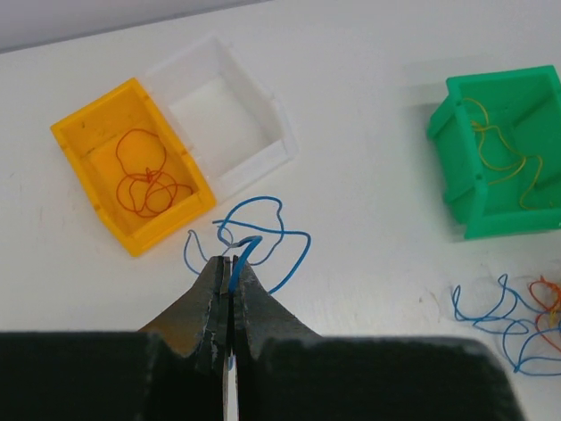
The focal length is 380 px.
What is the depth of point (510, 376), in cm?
41.6
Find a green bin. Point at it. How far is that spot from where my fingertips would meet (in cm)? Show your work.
Where the fingertips would meet: pixel (229, 265), depth ≈ 14.9 cm
Green bin: pixel (532, 201), depth ≈ 45.6 cm
Forward = object depth - fingertip depth = 45.6 - 14.9 = 30.7 cm
Right of the fingertips ≈ 36.5 cm
Down from the fingertips ≈ -3.9 cm
Straight-line distance = sqrt(forward^2 + right^2 + down^2) = sqrt(30.7^2 + 36.5^2 + (-3.9)^2) = 47.9 cm
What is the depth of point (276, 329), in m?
0.078
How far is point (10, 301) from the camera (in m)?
0.487
